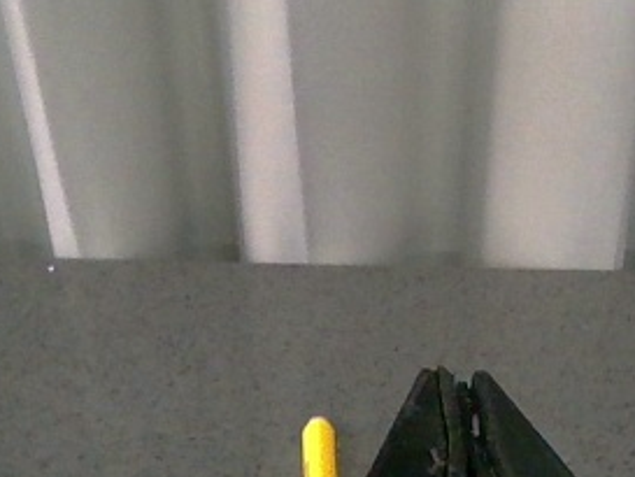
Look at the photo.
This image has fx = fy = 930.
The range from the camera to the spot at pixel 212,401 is 51.3 centimetres.
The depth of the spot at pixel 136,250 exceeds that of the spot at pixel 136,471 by 18.5 centimetres.
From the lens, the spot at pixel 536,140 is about 55.9 centimetres away.
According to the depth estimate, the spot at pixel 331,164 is 58.3 centimetres from the camera.
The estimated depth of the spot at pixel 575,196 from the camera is 57.5 centimetres.
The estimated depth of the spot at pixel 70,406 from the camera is 51.3 centimetres.
